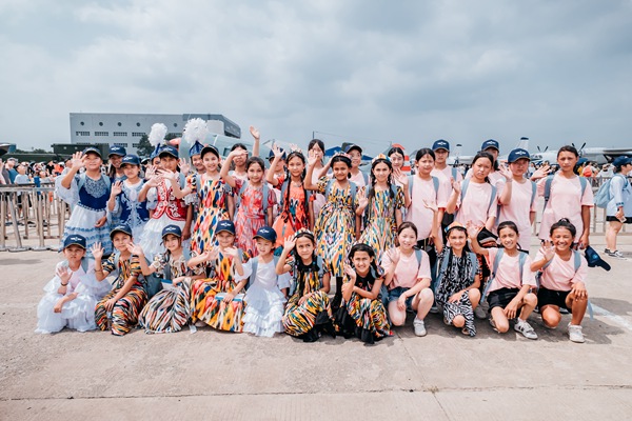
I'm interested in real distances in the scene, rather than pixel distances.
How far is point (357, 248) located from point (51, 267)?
5.37 metres

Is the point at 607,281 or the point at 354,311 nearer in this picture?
the point at 354,311

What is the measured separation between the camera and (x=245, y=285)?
4.02 meters

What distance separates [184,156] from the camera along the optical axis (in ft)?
44.6

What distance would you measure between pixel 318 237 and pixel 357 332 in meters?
1.06

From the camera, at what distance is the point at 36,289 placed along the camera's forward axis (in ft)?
16.3

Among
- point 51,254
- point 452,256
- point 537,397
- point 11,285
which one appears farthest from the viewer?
point 51,254

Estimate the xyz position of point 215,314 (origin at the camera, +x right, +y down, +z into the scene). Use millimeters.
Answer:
(-997, 1029, 3699)

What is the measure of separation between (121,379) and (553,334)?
388 centimetres

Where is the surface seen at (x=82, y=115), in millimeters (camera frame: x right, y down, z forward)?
(-42910, -17532, 68625)

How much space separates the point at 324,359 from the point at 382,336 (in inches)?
26.8

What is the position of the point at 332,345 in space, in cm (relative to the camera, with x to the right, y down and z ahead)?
(15, 123, 339)

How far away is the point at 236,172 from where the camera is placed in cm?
451

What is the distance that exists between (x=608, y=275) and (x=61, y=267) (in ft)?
23.9

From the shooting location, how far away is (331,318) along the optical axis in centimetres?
354

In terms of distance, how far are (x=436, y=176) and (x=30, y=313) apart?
4900 mm

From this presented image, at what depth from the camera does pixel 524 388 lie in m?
2.66

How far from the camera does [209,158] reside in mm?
4242

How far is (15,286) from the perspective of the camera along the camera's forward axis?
5.09 m

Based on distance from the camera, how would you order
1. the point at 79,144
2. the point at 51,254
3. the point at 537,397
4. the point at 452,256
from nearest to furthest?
the point at 537,397 < the point at 452,256 < the point at 51,254 < the point at 79,144

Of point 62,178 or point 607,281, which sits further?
point 607,281

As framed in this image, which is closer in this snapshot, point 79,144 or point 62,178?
point 62,178

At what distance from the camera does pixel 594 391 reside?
2.63 meters
